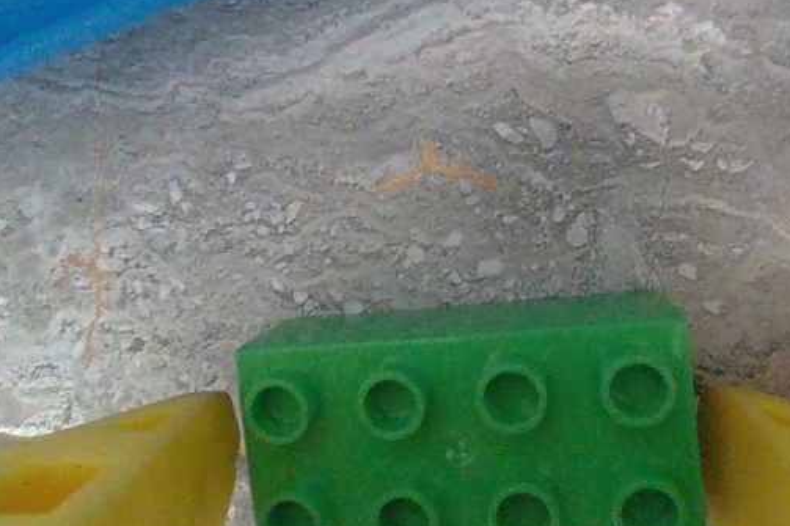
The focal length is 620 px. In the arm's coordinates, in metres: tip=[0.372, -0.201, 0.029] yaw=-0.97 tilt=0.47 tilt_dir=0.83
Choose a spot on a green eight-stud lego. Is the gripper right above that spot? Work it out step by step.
Green eight-stud lego: at (470, 443)
Going straight down, the gripper lands at: (462, 424)
Error right in the image ≈ 0.003 m
Error up in the image ≈ 0.001 m
Image right, in the arm's axes = (cos(yaw), sin(yaw)) = (cos(-0.97), sin(-0.97)) = (0.565, -0.825)
Image up, in the arm's axes = (-sin(yaw), cos(yaw)) = (0.825, 0.565)
Move = error right · image right + error up · image up = 0.003 · (0.565, -0.825) + 0.001 · (0.825, 0.565) = (0.003, -0.002) m
Target = tip + move = (0.372, -0.201) + (0.003, -0.002) = (0.375, -0.203) m
Distance to move = √(0.003² + (-0.002)²) = 0.004 m
Lined up (within 0.02 m)? 0.004 < 0.02, so yes
